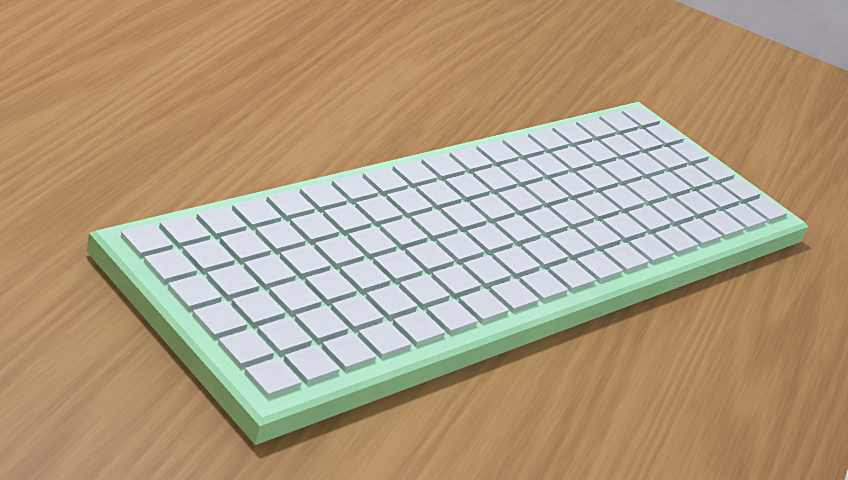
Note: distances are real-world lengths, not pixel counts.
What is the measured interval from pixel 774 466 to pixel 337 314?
0.198 m

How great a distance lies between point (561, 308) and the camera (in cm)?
64.7

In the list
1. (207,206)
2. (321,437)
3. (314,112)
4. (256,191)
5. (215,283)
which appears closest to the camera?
(321,437)

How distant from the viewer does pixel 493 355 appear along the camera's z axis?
2.054 feet

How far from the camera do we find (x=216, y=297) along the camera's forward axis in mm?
589

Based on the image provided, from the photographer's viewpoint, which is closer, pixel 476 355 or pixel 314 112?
pixel 476 355

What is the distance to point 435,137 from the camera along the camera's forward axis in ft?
2.534

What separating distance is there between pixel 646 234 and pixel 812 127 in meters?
0.231

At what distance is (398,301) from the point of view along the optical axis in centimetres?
61.7

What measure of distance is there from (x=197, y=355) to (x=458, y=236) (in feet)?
0.509

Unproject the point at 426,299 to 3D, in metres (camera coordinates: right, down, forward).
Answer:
(0.001, 0.026, 0.623)

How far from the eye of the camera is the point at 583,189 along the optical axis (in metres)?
0.732

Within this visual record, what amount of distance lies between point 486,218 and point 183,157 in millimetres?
150

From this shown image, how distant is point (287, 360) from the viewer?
570 mm

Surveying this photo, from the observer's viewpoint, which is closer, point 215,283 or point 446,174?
point 215,283

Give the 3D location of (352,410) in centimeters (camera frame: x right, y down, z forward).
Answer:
(-2.9, 6.9, 57.9)

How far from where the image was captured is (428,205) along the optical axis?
684mm
